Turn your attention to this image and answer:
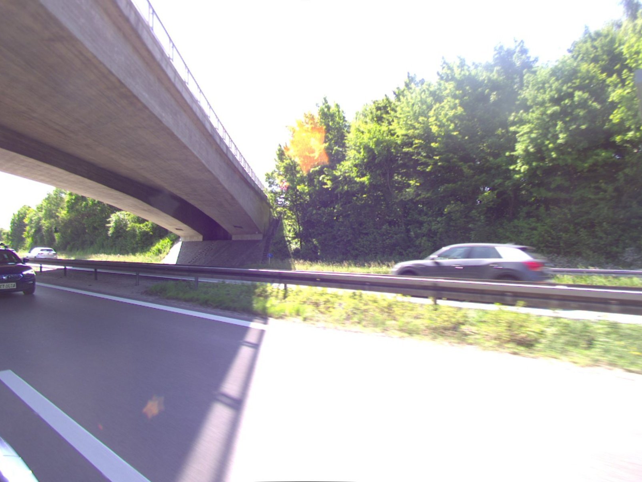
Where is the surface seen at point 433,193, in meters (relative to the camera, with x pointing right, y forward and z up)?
(8.45, 30.51, 3.51)

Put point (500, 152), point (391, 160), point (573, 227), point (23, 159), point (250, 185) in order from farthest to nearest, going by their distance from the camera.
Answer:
point (250, 185), point (391, 160), point (500, 152), point (573, 227), point (23, 159)

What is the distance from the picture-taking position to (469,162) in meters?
30.0

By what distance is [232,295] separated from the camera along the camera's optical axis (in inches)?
391

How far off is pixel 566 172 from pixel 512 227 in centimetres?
474

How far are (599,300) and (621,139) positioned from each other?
68.9 ft

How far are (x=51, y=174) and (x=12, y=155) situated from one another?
4898 mm

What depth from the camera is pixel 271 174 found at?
39.7 metres

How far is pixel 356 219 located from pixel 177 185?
15.5 metres

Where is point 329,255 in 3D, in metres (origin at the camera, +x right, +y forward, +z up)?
(0.73, 37.08, -1.32)

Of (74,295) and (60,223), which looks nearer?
(74,295)

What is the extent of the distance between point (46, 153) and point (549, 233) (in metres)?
30.9

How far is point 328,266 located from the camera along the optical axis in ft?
117

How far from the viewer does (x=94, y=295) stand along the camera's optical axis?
1193cm

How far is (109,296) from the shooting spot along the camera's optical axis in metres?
11.7

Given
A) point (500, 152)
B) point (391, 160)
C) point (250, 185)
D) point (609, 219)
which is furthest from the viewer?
point (250, 185)

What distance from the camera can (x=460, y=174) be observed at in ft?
97.9

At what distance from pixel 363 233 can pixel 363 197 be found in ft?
24.1

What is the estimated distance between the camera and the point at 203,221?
2206 inches

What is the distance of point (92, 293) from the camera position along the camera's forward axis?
1252cm

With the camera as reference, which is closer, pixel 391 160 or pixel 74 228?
pixel 391 160

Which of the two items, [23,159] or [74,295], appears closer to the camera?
[74,295]

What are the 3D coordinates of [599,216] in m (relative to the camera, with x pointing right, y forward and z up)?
(16.30, 24.01, 1.40)
